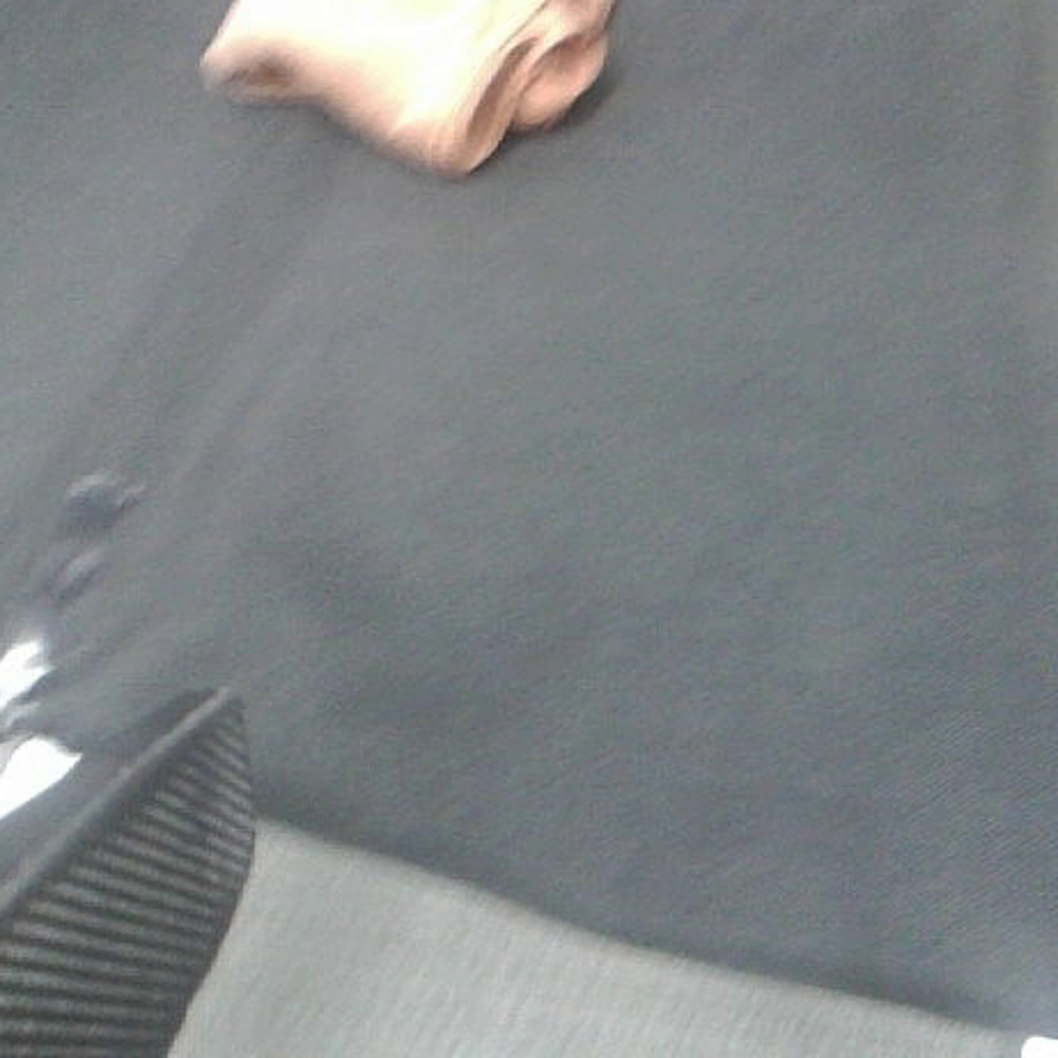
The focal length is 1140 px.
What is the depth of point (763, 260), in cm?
45.1
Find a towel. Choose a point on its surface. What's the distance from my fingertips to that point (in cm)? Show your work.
Where the fingertips would meet: at (656, 766), depth: about 12.0 cm
Towel: at (437, 53), depth: about 48.9 cm
Ahead = object depth - fingertip depth = 48.9 - 12.0 = 36.9 cm
Right of the fingertips: about -9.2 cm
Down from the fingertips: about -20.7 cm
Total distance = sqrt(ahead^2 + right^2 + down^2) = sqrt(36.9^2 + (-9.2)^2 + (-20.7)^2) = 43.3 cm
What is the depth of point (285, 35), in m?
0.504
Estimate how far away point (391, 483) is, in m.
0.409
